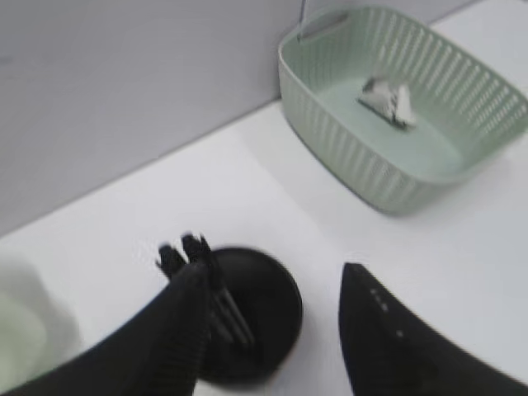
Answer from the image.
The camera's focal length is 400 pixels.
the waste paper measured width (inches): 1.6
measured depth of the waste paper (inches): 17.1
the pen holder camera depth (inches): 9.7
